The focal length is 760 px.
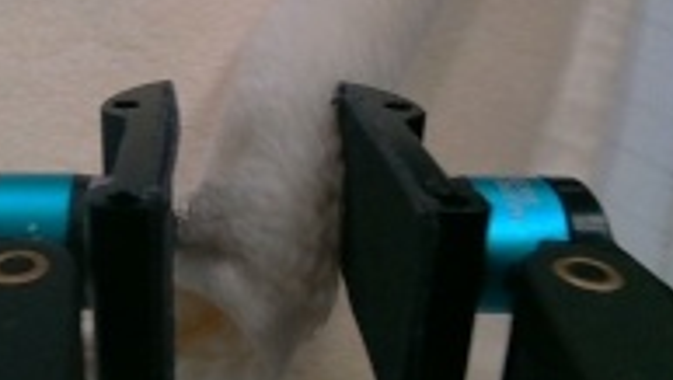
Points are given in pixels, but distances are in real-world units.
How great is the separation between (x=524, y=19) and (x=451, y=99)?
4.8 cm

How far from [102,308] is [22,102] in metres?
0.100

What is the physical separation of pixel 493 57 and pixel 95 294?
0.170 meters

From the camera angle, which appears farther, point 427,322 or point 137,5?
point 137,5

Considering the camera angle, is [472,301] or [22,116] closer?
[472,301]

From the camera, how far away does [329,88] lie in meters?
0.118

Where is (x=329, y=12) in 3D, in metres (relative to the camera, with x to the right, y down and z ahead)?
(-0.001, -0.032, 0.136)

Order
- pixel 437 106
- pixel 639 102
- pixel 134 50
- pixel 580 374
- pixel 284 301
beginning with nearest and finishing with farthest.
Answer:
1. pixel 580 374
2. pixel 284 301
3. pixel 134 50
4. pixel 437 106
5. pixel 639 102

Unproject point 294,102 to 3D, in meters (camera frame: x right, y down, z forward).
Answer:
(-0.006, -0.013, 0.109)

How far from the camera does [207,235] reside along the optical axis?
0.314ft

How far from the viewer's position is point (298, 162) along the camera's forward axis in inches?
4.05

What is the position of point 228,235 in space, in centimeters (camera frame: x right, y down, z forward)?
(-1.4, 0.6, 9.6)

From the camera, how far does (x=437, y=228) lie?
7.6cm

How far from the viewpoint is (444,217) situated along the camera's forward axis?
0.076m

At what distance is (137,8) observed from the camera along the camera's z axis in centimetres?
18.2

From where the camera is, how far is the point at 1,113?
154mm

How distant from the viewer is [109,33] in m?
0.176

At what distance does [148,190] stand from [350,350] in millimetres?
93

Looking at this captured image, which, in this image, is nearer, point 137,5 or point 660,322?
point 660,322

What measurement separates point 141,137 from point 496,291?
4.1 centimetres

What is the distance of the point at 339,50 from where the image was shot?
129 millimetres

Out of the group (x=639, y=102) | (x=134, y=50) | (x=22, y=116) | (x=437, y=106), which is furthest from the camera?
(x=639, y=102)

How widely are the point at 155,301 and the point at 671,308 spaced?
0.046m
